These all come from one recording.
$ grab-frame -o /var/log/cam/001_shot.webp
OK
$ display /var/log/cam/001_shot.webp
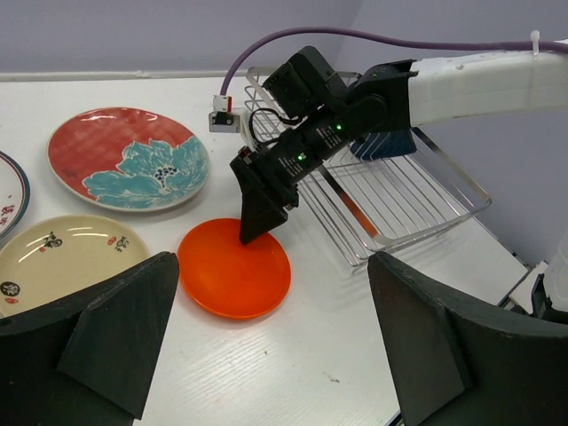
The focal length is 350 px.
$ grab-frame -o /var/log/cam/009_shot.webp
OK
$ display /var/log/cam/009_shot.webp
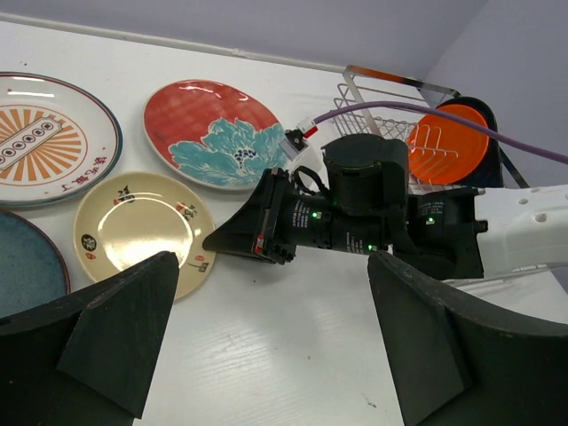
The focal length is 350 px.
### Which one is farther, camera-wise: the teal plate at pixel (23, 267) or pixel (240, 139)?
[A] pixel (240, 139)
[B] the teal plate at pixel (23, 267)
A

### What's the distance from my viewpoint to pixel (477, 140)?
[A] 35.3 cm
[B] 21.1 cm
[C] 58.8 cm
C

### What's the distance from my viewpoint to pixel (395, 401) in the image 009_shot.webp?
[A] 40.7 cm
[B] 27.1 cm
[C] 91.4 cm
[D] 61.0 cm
A

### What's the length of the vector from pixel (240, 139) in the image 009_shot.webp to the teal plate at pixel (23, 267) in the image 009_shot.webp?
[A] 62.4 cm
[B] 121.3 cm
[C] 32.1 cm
C

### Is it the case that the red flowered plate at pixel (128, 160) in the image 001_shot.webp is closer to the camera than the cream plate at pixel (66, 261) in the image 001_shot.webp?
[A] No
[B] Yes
A

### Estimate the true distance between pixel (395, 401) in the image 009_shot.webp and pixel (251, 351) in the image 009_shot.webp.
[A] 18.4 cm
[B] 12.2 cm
A

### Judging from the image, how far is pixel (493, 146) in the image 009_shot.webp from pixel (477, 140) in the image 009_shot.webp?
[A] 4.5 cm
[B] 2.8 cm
B

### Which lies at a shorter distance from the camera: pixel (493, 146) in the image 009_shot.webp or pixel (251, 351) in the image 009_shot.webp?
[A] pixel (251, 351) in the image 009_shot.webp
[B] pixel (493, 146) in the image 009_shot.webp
A

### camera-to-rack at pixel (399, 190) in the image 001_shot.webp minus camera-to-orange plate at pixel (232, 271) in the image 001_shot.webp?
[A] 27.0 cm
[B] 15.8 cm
A

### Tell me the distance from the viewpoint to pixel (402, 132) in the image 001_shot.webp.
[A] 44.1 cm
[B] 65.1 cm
B

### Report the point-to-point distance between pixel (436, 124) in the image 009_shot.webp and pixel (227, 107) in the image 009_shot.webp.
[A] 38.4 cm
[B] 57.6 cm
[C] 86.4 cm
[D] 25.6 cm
A

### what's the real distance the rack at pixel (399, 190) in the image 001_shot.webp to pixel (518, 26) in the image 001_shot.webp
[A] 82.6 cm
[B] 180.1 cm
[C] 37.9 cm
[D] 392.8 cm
C

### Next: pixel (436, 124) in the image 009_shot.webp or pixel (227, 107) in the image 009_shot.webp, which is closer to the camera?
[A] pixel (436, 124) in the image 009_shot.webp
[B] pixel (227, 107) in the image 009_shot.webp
B

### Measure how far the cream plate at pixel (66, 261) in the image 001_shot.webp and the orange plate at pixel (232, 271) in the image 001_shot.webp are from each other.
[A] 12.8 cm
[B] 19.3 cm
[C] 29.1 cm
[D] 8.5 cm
B

